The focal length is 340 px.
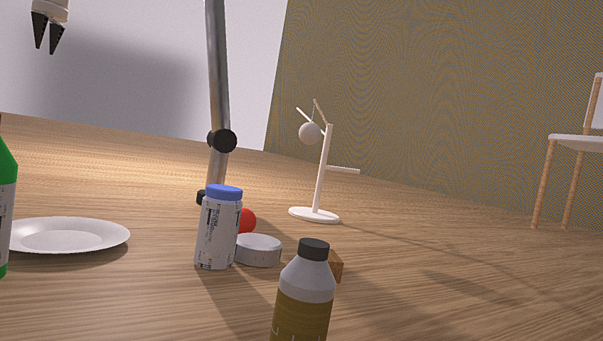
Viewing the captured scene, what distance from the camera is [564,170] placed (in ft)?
7.265

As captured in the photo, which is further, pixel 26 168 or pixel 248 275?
pixel 26 168

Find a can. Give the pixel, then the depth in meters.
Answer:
[257,250], 0.544 meters

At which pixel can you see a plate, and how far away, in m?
(65, 235), 0.537 m

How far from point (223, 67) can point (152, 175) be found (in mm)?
585

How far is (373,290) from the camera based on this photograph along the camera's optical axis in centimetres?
54.0

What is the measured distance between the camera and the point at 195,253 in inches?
20.09

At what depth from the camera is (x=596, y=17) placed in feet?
7.065

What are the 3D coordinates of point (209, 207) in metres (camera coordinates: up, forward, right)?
(-0.053, 0.496, -0.133)

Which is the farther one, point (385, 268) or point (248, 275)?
point (385, 268)

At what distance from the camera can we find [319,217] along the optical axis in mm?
972

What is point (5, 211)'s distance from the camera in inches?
14.86

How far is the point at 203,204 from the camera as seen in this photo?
50.4cm

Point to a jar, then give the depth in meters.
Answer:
(218, 227), 0.496 meters

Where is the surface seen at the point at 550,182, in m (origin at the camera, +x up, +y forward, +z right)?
(-0.082, 2.269, 1.647)

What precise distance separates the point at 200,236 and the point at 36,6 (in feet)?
2.003

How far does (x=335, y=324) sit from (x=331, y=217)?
578 millimetres

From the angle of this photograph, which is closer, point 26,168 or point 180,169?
point 26,168

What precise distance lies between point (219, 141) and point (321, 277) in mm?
660

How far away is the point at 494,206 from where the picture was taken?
8.355 ft

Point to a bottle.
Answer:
[304, 295]
